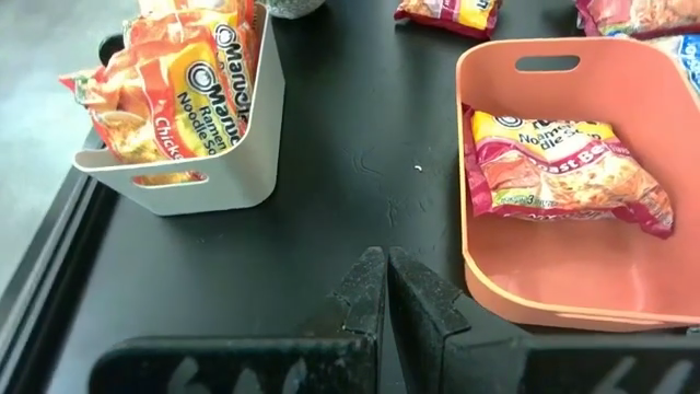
The white bin located at (235, 164) is less than 13 cm from camera, true? Answer yes or no.
no
The surface at (374, 222) is less than 38 cm from camera, true? Answer yes or no.
yes
The surface at (392, 339) is less than 50 cm from camera, true? Answer yes or no.
yes
The surface at (643, 181) is less than 50 cm from camera, true? Answer yes or no.
yes
